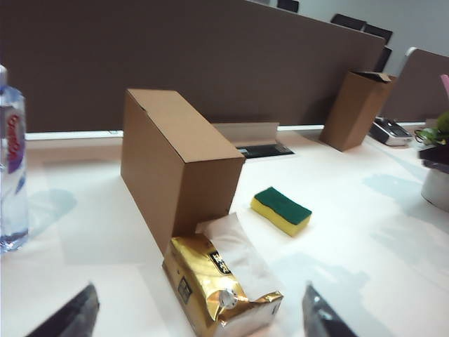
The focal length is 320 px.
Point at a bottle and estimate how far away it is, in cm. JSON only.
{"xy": [12, 161], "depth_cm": 35.3}
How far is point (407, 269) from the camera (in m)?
0.598
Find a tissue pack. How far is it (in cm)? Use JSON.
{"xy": [218, 288], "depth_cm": 37.1}
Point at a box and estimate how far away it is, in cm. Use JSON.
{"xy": [176, 161], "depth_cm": 39.5}
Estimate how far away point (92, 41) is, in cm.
59.0
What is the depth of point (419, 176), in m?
1.038
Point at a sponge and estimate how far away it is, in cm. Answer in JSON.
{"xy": [282, 209], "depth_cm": 60.9}
